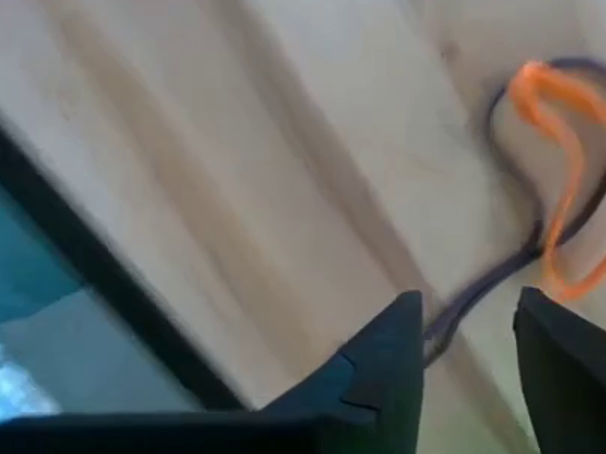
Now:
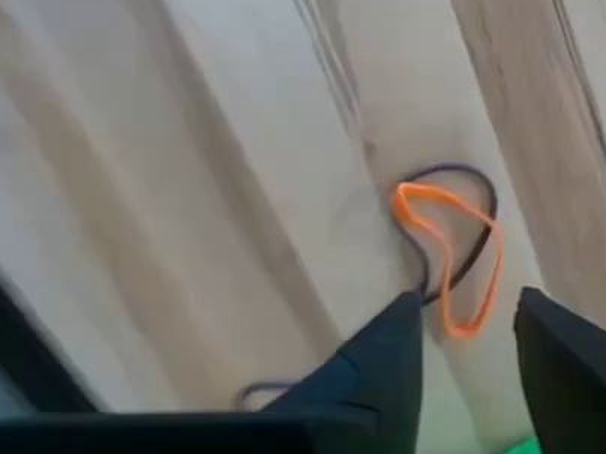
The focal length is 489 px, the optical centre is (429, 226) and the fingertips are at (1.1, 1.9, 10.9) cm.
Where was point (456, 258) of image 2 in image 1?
[579, 193]
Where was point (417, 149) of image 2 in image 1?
[516, 42]
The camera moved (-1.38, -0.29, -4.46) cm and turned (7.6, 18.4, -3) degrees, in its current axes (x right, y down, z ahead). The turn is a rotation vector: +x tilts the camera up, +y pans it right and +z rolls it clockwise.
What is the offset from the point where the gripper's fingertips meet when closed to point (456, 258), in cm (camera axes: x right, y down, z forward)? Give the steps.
Same point in image 1: (579, 193)
Lens distortion: small
Without the rotation = (579, 193) rotated by (-7.6, -18.4, 3) degrees = (417, 262)
Parallax in x = 417 - 456 = -39 px
Pixels from centre = 417 - 429 = -12 px
Depth = (focal length · move right - pixels from centre · move ahead) / parallax = (489 · (-1.38) - (-12) · (-4.46)) / (-39) = (-674.82 - 53.52) / (-39) = -728.34 / (-39) = 18.7 cm
Right of the camera = (x - centre x) · depth / focal length = (456 - 429) · 18.7 / 489 = 1.0 cm
Down from the camera = (y - centre y) · depth / focal length = (258 - 226) · 18.7 / 489 = 1.2 cm
From the fingertips = (right, down, depth) - fingertips = (1.0, 1.2, 18.7) - (1.1, 1.9, 10.9) = (-0.1, -0.7, 7.8) cm
Would the fingertips close on that exact spot? no
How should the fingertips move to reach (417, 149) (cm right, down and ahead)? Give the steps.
Same point in image 1: (516, 42)
Lens distortion: small
Without the rotation = (516, 42) rotated by (-7.6, -18.4, 3) degrees = (365, 115)
Parallax in x = 365 - 417 = -52 px
Pixels from centre = 365 - 429 = -64 px
Depth = (focal length · move right - pixels from centre · move ahead) / parallax = (489 · (-1.38) - (-64) · (-4.46)) / (-52) = (-674.82 - 285.44) / (-52) = -960.26 / (-52) = 18.5 cm
Right of the camera = (x - centre x) · depth / focal length = (417 - 429) · 18.5 / 489 = -0.5 cm
Down from the camera = (y - centre y) · depth / focal length = (149 - 226) · 18.5 / 489 = -2.9 cm
From the fingertips = (right, down, depth) - fingertips = (-0.5, -2.9, 18.5) - (1.1, 1.9, 10.9) = (-1.6, -4.8, 7.6) cm
Would the fingertips close on that exact spot? no
